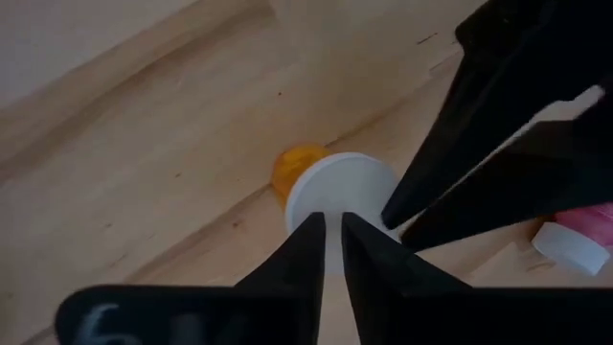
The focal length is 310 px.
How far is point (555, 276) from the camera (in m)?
0.25
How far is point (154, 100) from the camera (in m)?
0.15
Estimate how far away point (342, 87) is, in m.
0.17
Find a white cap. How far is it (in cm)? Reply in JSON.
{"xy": [560, 243], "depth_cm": 20.4}
